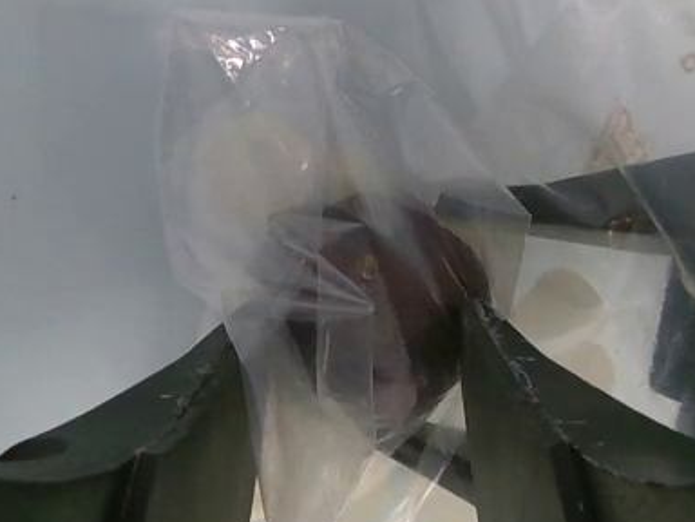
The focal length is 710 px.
The photo places the spot at pixel (616, 450) at a depth of 2.9 inches.
In camera coordinates, the spot at pixel (266, 338) has a depth of 5.6 inches.
The z-distance from the camera to the spot at pixel (8, 301) is 5.6 inches.
From the viewpoint of this photo, the spot at pixel (346, 44) is 6.3 inches away.
The distance from the camera to the spot at pixel (359, 254) is 5.8 inches.
